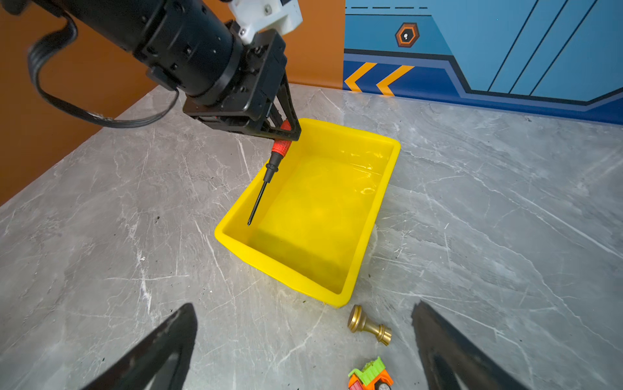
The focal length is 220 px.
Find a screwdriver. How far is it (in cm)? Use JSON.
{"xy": [282, 145], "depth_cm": 24.3}
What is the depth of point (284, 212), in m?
0.36
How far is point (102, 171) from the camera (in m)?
0.48
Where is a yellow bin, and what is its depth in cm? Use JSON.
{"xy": [303, 241], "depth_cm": 33.0}
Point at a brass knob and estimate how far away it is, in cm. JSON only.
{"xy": [358, 324], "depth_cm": 24.0}
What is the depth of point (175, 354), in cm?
8.0
